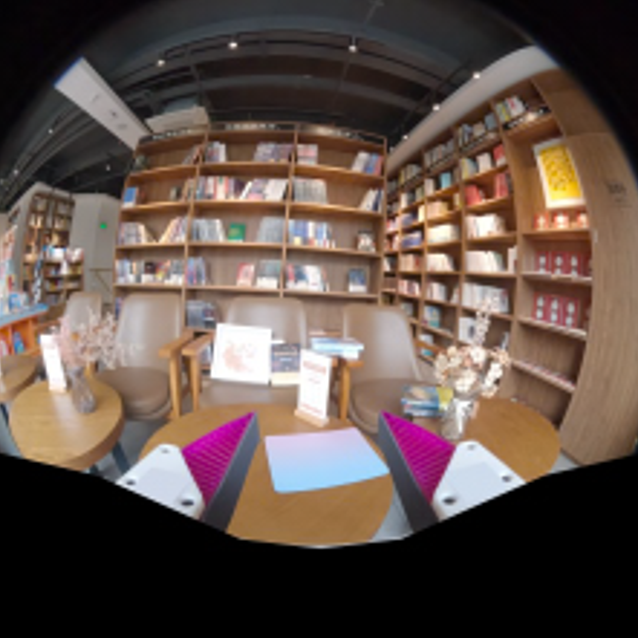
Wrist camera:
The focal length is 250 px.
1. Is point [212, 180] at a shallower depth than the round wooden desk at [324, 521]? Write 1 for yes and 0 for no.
0
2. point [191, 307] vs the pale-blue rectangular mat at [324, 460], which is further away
Point [191, 307].
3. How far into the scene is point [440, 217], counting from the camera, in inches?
About 103.8 in.
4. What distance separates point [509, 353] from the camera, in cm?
About 164.7 cm.
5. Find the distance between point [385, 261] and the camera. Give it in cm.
About 459.4 cm.
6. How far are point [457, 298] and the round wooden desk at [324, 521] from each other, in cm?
About 265.2 cm.
